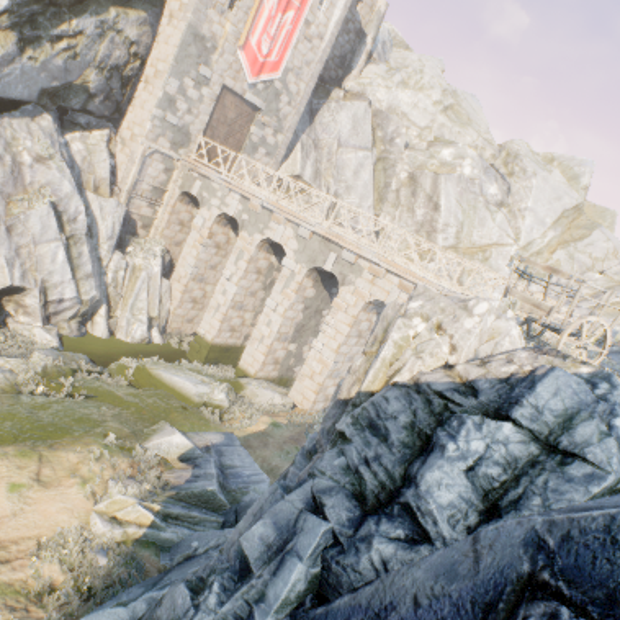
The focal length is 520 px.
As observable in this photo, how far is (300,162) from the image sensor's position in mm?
32383

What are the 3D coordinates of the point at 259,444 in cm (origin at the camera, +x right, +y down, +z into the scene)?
(-164, 432, 1661)

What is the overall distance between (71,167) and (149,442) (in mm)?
13494

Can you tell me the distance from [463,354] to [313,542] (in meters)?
3.56

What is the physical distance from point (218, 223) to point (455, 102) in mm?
25495

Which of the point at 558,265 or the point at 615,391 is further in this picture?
the point at 558,265

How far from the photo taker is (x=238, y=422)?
1764 cm

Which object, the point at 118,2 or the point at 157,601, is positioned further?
the point at 118,2

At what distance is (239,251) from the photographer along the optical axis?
23483 mm

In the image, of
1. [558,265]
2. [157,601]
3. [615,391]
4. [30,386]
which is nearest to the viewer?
[615,391]

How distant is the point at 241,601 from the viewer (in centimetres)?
646

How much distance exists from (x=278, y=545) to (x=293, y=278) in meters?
15.6

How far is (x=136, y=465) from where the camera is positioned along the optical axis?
1317cm

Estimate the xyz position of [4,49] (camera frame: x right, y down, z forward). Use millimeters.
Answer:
(-10464, -8853, 17941)

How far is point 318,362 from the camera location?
2052 centimetres

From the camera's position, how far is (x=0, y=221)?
61.5ft

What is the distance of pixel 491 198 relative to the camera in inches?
1449

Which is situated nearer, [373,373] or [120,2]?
[373,373]

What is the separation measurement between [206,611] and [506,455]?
4.24 metres

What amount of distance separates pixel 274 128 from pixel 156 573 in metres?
24.6

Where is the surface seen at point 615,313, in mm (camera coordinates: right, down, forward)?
(18792, 257, 32634)

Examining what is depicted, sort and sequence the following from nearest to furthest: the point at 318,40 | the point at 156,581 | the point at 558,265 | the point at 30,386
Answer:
the point at 156,581
the point at 30,386
the point at 318,40
the point at 558,265

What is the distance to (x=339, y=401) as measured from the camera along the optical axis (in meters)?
10.1
